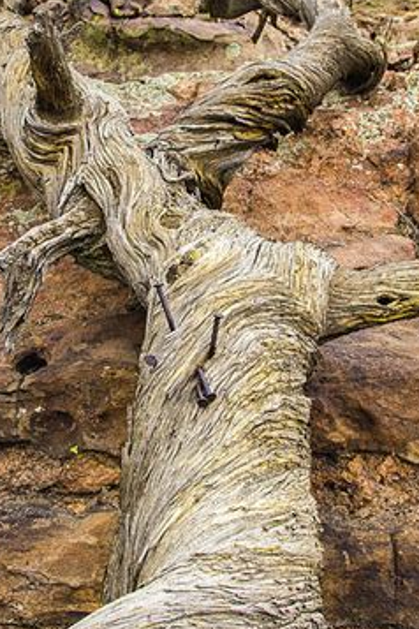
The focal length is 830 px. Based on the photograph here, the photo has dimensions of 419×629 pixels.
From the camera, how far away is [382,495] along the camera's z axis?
16.9 ft

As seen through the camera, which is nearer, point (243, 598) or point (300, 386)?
point (243, 598)

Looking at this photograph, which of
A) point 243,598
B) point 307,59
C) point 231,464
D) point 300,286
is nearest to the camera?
point 243,598

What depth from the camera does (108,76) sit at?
36.3 feet

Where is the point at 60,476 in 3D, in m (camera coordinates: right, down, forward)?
(-0.95, 1.02, 5.41)

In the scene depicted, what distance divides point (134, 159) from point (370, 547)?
3045 millimetres

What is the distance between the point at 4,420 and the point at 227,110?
328 cm

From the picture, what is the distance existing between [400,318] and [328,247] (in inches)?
73.6

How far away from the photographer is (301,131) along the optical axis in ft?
27.6

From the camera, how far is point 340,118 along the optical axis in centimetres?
851

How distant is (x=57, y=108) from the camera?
6.57 metres

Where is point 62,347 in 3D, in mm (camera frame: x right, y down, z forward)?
(-1041, 230, 5902)

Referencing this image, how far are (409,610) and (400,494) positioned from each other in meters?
0.69

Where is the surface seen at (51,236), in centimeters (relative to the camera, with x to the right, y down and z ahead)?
(-102, -50, 530)

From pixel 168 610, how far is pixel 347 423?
2686mm

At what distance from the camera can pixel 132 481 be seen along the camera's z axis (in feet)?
13.6

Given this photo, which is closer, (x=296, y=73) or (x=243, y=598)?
(x=243, y=598)

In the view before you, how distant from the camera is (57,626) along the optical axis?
15.8ft

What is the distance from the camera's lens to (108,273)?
5.95 meters

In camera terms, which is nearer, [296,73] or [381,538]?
[381,538]

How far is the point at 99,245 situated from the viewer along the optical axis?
577 centimetres

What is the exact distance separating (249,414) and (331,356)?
1.85 meters

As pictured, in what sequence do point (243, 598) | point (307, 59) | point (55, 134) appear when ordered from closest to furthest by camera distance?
point (243, 598) → point (55, 134) → point (307, 59)
